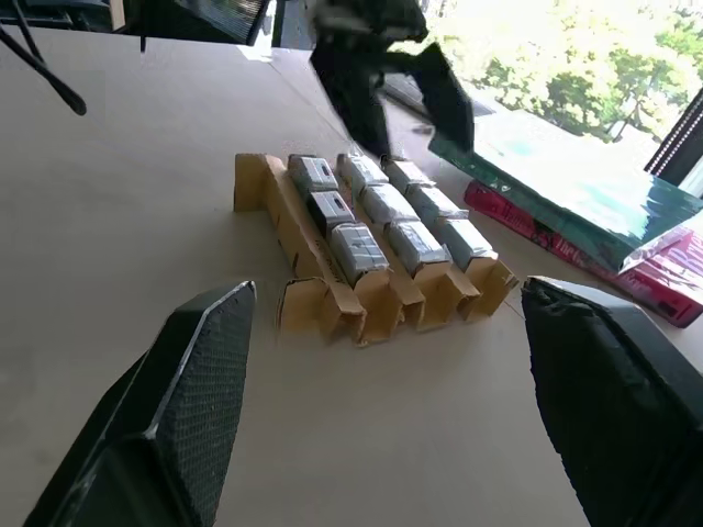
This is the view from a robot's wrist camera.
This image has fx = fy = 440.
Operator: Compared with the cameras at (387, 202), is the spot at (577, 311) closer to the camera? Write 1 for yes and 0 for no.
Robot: 1
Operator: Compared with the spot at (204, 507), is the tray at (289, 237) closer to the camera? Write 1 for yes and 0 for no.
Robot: 0
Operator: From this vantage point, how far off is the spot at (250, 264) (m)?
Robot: 0.315 meters.
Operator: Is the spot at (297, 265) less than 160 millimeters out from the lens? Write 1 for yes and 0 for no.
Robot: 0
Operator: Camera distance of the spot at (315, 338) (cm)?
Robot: 27.6 centimeters.
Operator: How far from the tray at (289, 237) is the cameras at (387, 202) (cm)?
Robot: 7.4 centimeters.
